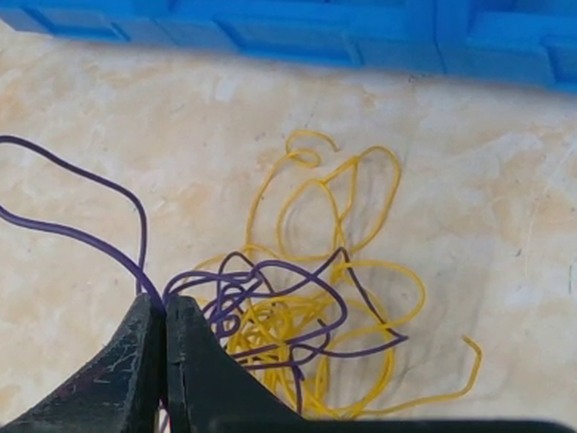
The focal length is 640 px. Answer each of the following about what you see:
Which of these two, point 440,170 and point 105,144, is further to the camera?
point 105,144

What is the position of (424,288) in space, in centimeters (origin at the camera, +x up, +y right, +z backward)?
(-3.2, 5.9, -29.9)

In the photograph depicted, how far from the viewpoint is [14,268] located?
396 millimetres

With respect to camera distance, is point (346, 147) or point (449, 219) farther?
point (346, 147)

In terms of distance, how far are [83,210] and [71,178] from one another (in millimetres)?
28

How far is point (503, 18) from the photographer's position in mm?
264

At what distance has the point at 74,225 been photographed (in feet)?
1.270

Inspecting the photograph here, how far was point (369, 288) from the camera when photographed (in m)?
0.307

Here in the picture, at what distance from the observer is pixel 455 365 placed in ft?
0.932

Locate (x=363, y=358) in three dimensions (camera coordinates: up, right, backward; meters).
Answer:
(-0.064, 0.033, -0.298)

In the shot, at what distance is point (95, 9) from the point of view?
36.1cm

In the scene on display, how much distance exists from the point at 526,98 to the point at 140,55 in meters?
0.234

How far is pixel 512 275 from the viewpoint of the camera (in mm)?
287

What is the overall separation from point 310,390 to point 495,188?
0.123 m

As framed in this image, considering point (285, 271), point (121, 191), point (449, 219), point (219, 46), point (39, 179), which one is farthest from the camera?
point (39, 179)

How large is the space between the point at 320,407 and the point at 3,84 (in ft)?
1.102

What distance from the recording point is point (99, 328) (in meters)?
0.356

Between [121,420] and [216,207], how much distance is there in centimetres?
28.0

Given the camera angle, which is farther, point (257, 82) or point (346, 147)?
point (257, 82)

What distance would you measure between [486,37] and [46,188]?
0.281 meters

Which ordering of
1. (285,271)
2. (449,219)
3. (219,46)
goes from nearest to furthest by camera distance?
(449,219)
(285,271)
(219,46)

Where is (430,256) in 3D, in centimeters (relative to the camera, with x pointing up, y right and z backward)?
(-1.8, 6.2, -30.2)

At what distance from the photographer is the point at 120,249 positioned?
0.368m
